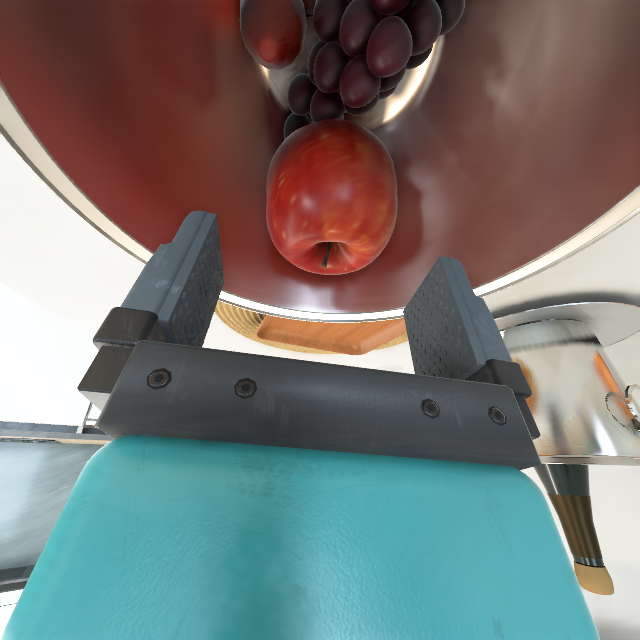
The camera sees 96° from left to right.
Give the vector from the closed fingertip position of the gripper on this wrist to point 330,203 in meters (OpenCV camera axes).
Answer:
(0.002, -0.029, -0.003)

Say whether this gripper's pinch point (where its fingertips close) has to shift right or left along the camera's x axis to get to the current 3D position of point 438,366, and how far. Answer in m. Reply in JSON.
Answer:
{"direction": "right", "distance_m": 0.043}

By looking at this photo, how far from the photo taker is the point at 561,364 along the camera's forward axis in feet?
1.25

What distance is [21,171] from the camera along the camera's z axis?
222 millimetres

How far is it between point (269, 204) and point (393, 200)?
0.205 feet

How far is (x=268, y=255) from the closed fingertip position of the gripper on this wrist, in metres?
0.08

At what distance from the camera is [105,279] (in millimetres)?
358

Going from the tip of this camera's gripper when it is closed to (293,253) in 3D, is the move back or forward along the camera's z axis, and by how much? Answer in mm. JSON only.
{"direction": "forward", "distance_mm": 23}

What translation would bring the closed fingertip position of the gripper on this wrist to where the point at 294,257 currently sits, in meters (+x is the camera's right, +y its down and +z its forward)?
(-0.016, -0.012, 0.029)

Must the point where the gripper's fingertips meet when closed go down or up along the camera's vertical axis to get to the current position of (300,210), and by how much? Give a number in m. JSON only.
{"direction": "up", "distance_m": 0.027}

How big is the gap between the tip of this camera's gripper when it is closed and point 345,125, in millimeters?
71

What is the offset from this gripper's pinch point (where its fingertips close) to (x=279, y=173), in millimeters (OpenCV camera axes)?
(-22, -48, 9)

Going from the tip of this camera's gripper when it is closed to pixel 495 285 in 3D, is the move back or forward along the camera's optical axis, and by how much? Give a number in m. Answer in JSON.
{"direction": "forward", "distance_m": 0.030}

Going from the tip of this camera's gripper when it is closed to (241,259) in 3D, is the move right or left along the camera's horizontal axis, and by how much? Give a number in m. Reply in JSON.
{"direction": "left", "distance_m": 0.053}

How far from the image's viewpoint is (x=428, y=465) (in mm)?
61

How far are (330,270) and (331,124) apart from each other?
0.241 feet

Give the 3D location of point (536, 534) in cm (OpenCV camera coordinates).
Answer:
(4.2, 4.1, 5.5)

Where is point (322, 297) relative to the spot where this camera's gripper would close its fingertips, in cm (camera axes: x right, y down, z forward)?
(0.0, 0.7, 7.1)

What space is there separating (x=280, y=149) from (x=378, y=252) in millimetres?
73

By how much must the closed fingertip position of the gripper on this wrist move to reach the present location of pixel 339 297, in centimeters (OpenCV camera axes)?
(1.2, 0.7, 7.1)
